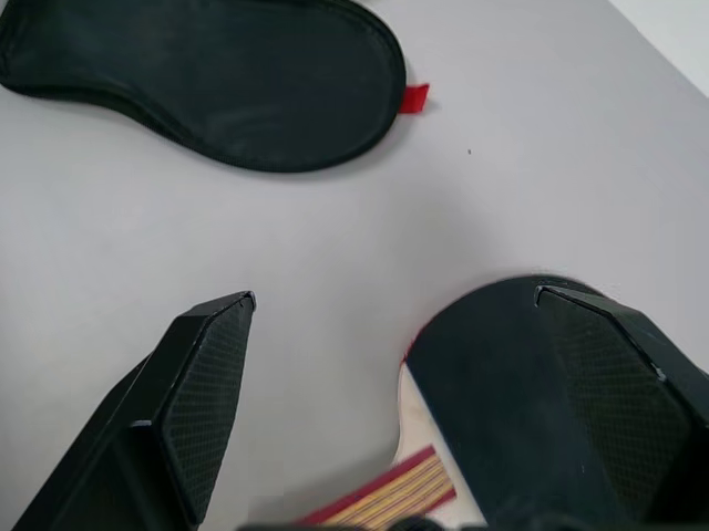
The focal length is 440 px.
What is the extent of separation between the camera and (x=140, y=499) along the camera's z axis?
0.06m

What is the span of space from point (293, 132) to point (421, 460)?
20.6 cm

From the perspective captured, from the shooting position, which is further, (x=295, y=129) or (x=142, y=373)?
(x=295, y=129)

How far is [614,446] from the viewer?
76 millimetres

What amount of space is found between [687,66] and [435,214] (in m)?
0.28

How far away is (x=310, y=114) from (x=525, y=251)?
16.4 centimetres

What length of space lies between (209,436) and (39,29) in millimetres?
328

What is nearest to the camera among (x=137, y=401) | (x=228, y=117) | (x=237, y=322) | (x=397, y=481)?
(x=137, y=401)

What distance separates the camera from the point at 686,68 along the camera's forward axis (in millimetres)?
364

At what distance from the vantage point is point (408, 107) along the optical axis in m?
0.30

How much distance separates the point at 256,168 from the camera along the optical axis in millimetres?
267

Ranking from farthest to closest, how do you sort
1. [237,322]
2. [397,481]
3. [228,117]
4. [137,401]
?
[228,117] > [397,481] > [237,322] > [137,401]

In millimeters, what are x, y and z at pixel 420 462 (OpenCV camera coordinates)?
(34, 95, 209)

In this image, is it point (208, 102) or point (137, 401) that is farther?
point (208, 102)

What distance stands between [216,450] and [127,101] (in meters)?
0.26

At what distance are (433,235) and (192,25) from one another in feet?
0.73

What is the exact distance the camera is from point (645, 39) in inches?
14.82

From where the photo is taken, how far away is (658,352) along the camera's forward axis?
69 mm

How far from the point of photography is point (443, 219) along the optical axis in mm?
271

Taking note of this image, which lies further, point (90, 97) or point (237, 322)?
point (90, 97)

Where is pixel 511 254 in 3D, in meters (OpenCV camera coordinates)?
(0.099, -0.007, 0.269)

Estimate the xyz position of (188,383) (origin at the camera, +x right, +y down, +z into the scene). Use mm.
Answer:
(-25, 18, 68)

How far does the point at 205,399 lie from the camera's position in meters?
0.07
